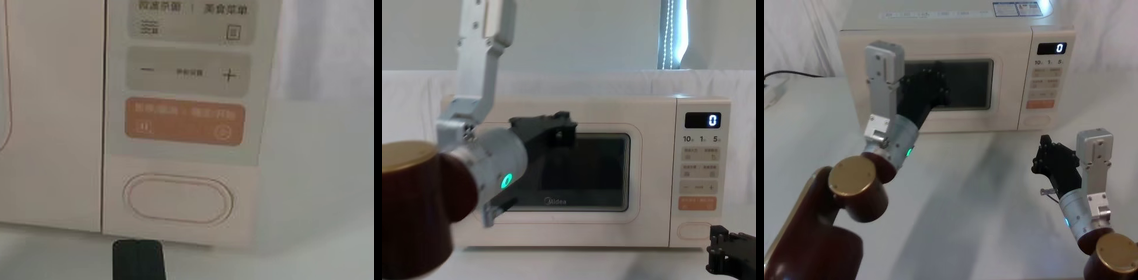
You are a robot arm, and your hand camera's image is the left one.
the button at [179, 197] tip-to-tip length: 5.7 cm
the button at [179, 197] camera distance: 28.1 cm
